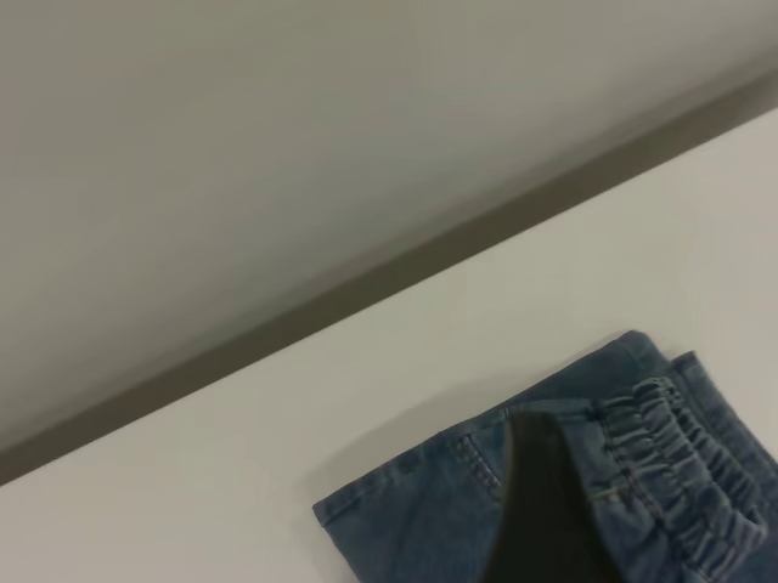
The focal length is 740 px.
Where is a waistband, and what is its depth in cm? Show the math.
Position in the image: (700, 497)
Edge pixels: (643, 502), (722, 444)
Apparent span = sqrt((722 - 643)**2 + (502 - 444)**2) = 98 px
True span ~ 6.7 cm
Depth = focal length * true span / apparent span = 740 * 6.7 / 98 = 50.6 cm
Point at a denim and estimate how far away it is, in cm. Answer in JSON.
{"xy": [678, 482], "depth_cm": 47.6}
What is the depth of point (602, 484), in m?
0.482
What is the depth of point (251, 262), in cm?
56.9
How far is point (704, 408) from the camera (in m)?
0.503
